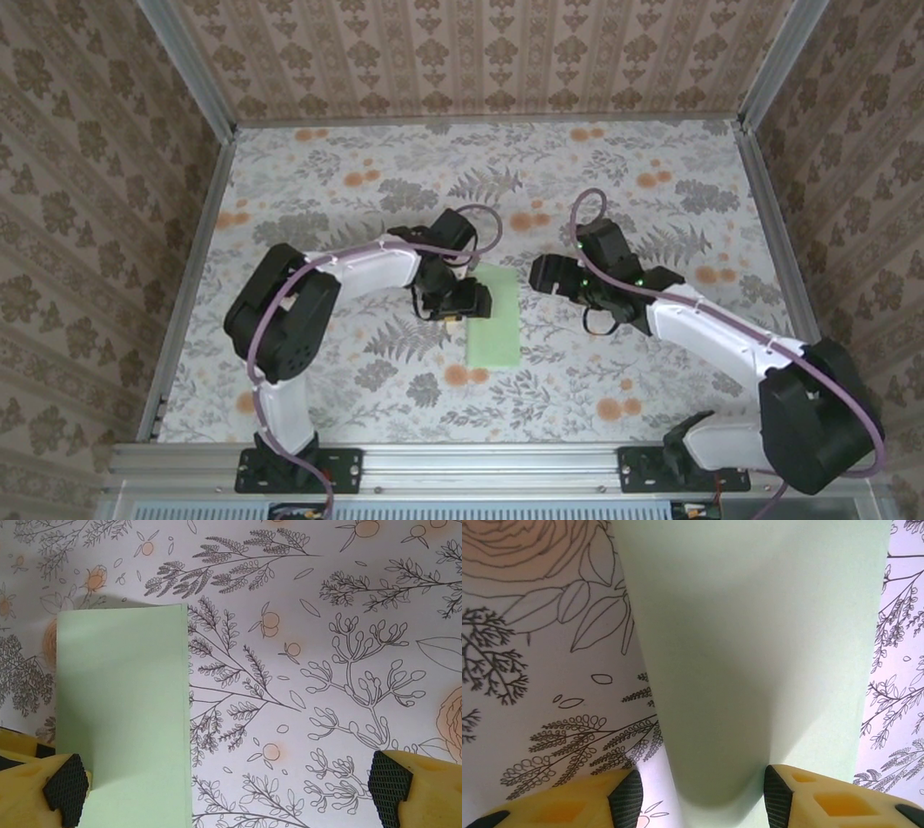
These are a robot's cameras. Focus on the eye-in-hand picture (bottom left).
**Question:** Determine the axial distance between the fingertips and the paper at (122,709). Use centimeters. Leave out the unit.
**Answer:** 11.2

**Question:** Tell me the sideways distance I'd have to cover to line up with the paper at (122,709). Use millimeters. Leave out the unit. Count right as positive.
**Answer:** -67

